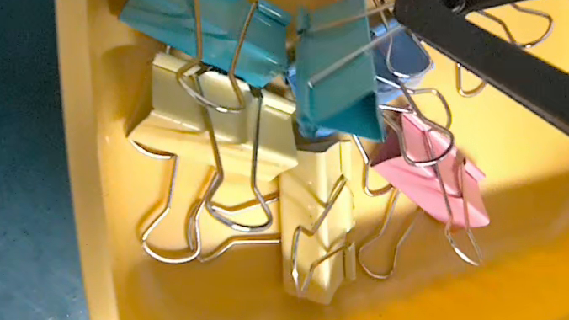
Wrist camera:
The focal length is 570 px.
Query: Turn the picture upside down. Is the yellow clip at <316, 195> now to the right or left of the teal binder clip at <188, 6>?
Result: Left
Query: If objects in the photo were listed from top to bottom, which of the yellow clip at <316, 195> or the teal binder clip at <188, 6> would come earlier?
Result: The teal binder clip
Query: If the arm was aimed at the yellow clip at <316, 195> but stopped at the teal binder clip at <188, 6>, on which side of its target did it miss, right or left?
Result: Left
